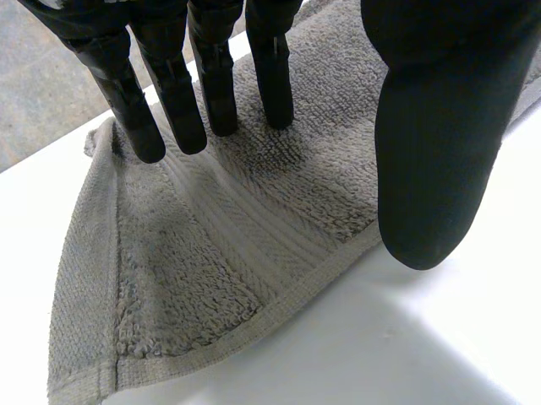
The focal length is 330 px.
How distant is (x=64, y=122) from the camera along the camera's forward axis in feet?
1.96

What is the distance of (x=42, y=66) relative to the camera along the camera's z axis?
0.56m

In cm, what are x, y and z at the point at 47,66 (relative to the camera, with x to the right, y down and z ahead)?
(-37.9, -23.7, 55.8)

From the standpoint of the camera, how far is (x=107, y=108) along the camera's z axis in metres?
0.62

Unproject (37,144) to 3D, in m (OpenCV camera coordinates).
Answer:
(-0.420, -0.109, 0.592)

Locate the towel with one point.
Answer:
[212, 254]

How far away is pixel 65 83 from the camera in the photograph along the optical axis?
57.9cm

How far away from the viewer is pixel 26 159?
1.834ft

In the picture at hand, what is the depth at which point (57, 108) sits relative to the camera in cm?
58.6

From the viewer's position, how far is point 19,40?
1.738ft

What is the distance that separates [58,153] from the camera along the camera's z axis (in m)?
0.53
